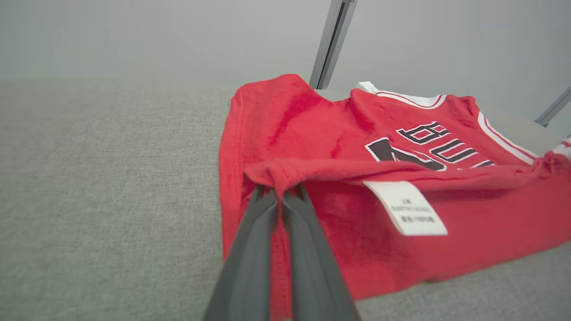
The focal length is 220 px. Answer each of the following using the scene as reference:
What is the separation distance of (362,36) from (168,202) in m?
0.64

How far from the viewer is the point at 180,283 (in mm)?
112

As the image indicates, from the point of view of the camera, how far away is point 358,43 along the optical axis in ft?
1.98

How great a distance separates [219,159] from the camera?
18.2 centimetres

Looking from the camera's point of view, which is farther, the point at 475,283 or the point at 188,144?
the point at 188,144

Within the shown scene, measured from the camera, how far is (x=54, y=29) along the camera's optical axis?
45.0 cm

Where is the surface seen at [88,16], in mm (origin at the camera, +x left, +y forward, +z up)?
(424, 448, 299)

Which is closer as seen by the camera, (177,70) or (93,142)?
(93,142)

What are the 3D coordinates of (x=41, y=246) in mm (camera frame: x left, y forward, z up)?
(134, 113, -50)

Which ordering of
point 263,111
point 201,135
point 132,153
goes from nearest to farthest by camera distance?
point 132,153, point 201,135, point 263,111

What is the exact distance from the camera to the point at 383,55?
2.081ft

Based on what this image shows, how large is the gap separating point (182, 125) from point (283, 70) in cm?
46.0

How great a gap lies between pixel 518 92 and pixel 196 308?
1.23m

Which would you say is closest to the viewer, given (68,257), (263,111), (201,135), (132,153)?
(68,257)

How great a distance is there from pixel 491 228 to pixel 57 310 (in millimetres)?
277

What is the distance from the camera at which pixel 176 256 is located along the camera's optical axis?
12.2 cm

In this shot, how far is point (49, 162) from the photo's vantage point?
0.506ft

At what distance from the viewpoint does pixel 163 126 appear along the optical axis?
0.21 metres

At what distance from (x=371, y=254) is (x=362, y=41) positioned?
0.62 meters

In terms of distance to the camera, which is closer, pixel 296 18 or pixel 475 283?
pixel 475 283

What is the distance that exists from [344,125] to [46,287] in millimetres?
258

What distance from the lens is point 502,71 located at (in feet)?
2.40

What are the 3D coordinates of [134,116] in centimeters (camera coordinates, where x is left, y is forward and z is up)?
(14.7, 21.3, 3.8)
